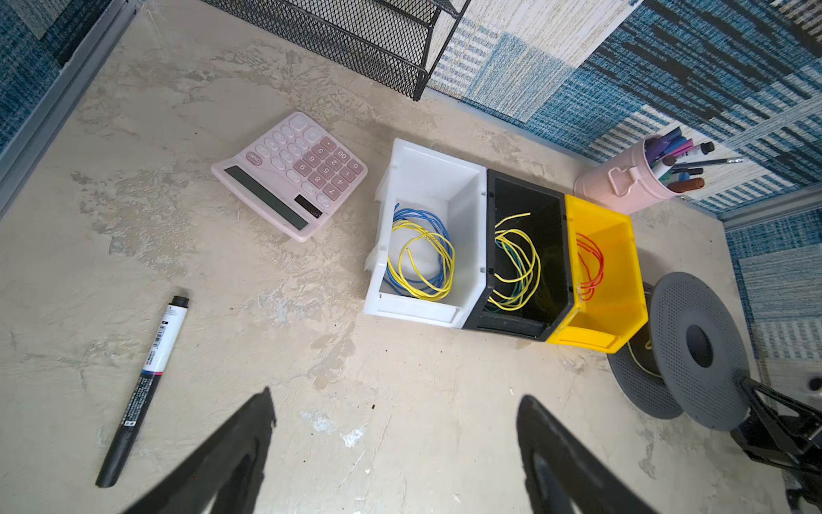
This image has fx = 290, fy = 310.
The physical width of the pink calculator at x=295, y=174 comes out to 120 mm.
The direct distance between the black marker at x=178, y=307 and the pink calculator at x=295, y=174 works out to 174 mm.
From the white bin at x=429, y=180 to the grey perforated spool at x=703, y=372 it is 454 mm.
